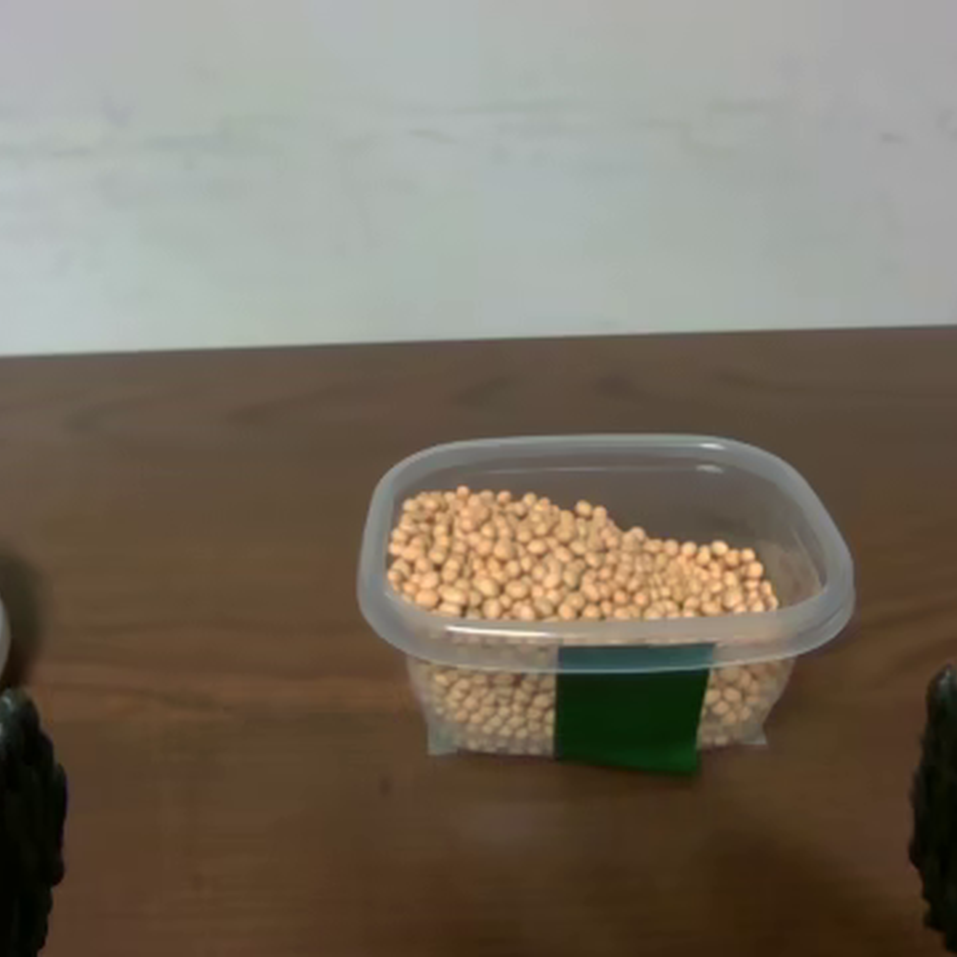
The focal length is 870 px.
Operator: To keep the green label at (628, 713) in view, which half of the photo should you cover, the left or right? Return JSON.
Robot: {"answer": "left"}
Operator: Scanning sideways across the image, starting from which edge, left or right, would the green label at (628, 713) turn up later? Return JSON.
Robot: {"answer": "left"}
